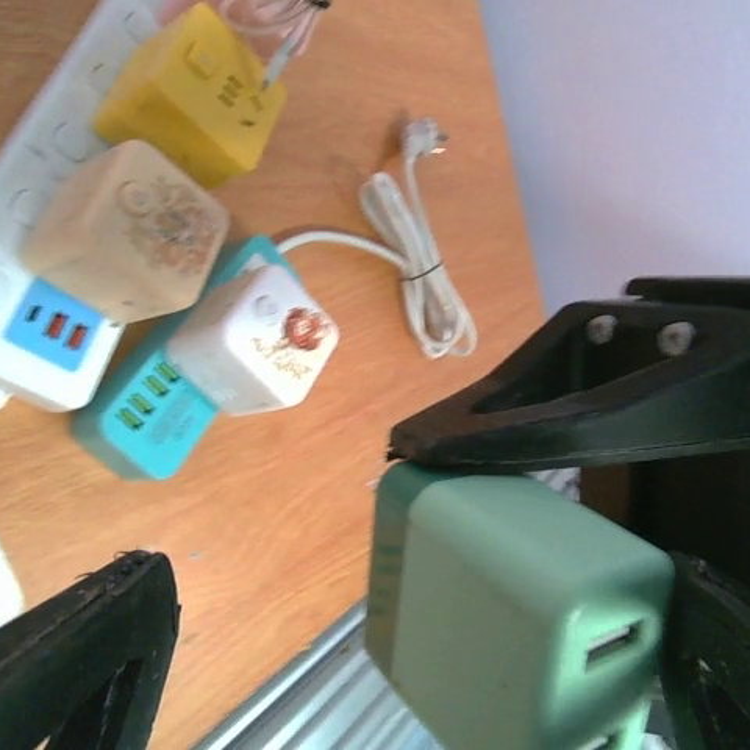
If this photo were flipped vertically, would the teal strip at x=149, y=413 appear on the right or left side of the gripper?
left
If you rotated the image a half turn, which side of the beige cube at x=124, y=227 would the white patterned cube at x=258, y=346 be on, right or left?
left
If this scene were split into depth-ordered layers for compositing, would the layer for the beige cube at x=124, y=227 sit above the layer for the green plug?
no
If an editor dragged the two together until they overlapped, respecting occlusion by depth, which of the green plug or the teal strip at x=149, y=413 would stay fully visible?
the green plug
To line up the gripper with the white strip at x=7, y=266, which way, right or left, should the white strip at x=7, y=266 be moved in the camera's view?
right
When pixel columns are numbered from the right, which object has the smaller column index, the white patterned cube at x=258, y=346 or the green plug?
the green plug
